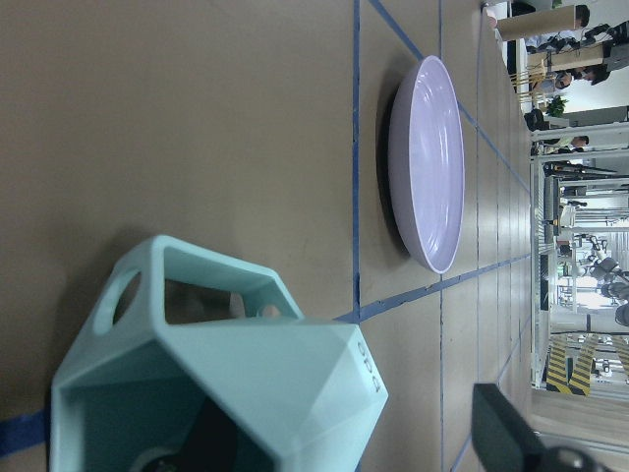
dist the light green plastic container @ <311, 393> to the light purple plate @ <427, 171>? 366mm or so.
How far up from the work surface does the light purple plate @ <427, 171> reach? It stands 28mm high.
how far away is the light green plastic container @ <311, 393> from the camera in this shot Roughly 128mm.
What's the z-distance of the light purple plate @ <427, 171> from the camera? Approximately 458mm.
